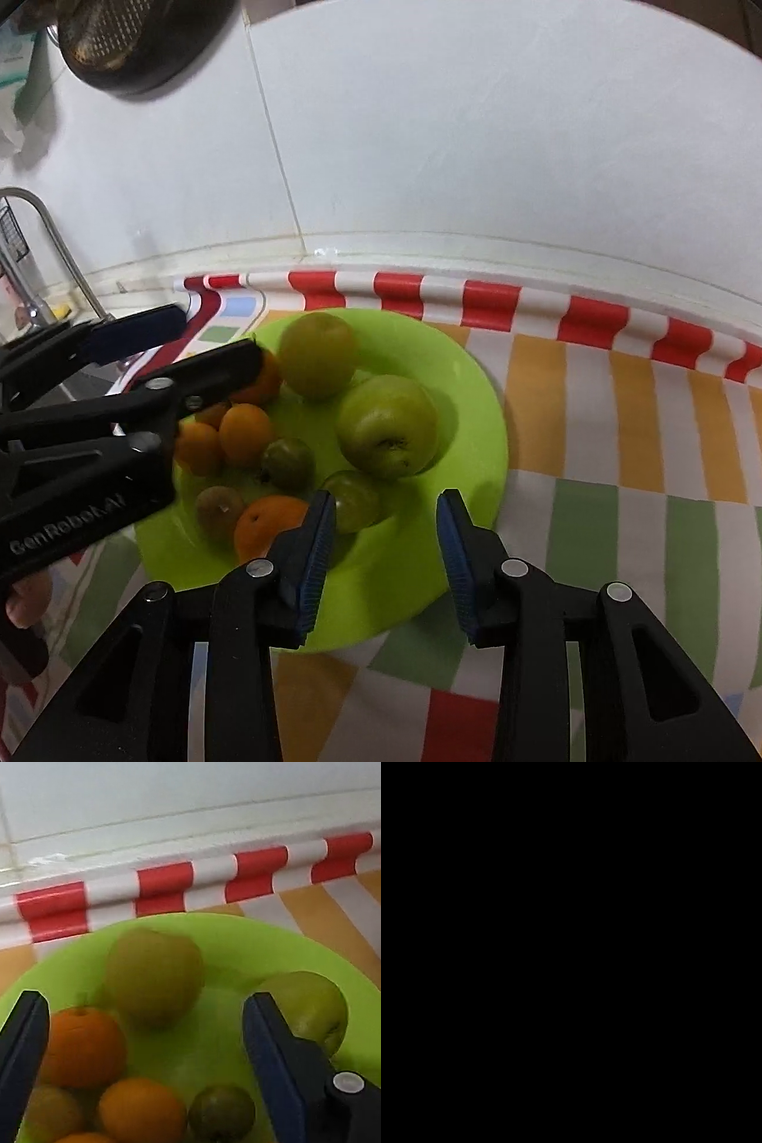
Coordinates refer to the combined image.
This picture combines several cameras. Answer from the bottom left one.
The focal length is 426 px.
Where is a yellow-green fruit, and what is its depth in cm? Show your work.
Position in the image: (154, 976)
Edge pixels: (104, 968), (200, 990)
Size in pixels = sqrt((200 - 104)**2 + (990 - 968)**2) = 98 px
Physical size ~ 4.9 cm
Distance from the camera = focal length * physical size / size in pixels = 426 * 4.9 / 98 = 21.3 cm
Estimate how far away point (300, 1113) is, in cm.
6.9
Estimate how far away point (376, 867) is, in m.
0.312
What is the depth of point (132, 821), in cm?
26.3
